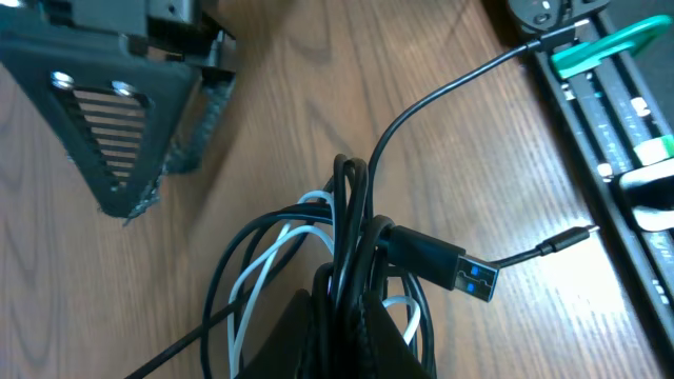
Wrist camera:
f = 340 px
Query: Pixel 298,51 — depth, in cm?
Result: 37.2 centimetres
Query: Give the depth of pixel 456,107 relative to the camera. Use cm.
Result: 31.7 centimetres
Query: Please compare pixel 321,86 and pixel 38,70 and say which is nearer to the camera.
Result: Pixel 38,70
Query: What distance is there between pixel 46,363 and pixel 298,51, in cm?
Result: 48.5 centimetres
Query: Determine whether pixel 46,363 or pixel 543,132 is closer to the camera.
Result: Pixel 543,132
